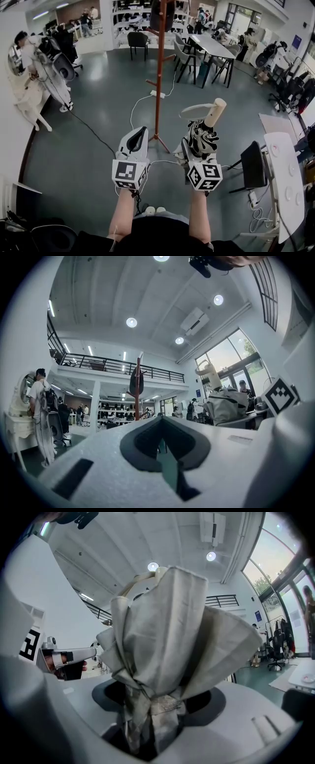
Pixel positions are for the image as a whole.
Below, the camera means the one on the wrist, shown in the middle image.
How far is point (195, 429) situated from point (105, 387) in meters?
4.314

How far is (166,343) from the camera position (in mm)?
4991

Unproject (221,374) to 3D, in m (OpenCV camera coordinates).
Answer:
(3.499, -0.386, 3.509)

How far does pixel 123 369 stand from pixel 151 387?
1764 mm

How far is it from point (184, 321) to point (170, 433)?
4.740 m

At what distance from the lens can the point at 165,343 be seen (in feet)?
16.351

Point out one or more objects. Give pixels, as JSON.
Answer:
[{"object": "coat rack", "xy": [138, 389]}]

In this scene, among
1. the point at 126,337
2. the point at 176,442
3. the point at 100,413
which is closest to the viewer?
the point at 176,442

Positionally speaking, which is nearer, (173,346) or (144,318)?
(144,318)

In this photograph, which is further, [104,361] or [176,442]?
[104,361]

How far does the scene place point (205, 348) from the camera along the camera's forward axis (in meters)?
4.280

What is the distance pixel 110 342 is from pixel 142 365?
2.447 meters

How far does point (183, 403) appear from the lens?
4.648 metres

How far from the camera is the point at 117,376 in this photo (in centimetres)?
313.0

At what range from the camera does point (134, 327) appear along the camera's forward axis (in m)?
3.782

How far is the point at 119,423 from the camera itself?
2.869 m

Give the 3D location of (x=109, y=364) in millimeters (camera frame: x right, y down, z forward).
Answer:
(-2589, -904, 3453)

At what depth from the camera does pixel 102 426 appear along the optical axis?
250.4 centimetres
